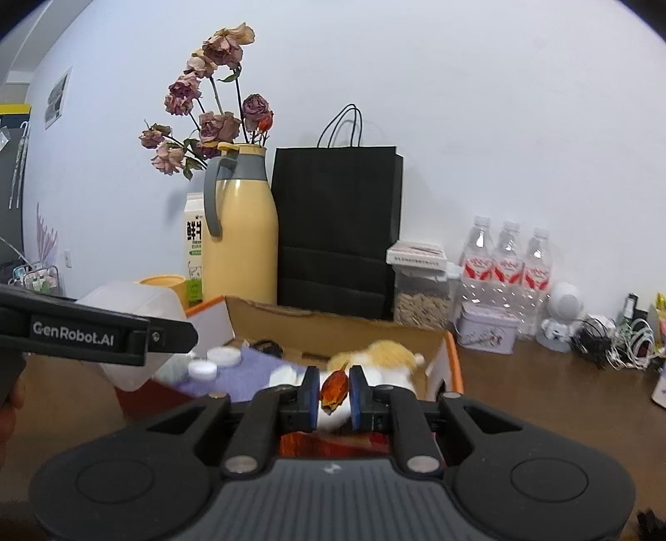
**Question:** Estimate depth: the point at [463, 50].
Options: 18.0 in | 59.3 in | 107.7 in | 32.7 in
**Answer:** 18.0 in

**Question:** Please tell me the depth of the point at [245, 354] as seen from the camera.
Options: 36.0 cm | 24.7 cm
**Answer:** 36.0 cm

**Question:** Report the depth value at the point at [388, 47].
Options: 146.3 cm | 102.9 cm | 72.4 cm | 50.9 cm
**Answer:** 50.9 cm

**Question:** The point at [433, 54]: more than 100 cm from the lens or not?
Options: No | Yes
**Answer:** No

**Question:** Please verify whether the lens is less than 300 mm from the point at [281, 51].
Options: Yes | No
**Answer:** No

